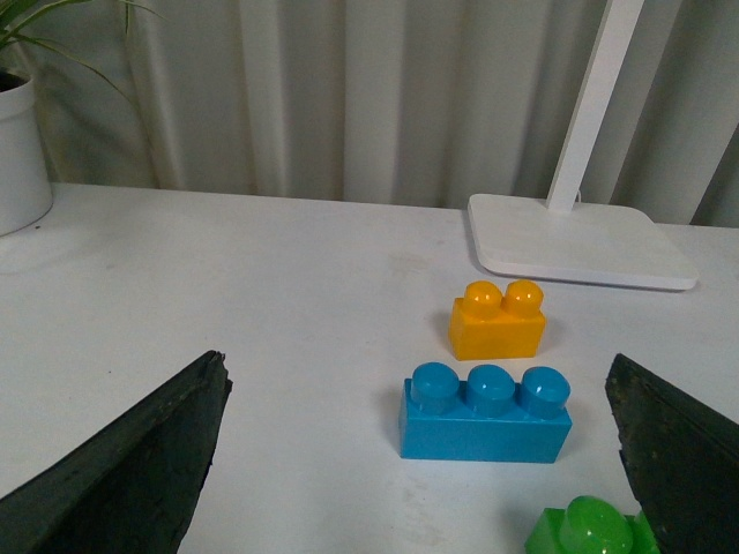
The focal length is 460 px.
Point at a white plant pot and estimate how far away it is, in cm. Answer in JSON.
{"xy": [21, 156], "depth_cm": 46.9}
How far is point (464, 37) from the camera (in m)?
0.546
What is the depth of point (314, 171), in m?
0.641
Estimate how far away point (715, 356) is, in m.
0.380
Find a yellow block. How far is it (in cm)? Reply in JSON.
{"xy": [497, 322], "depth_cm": 33.9}
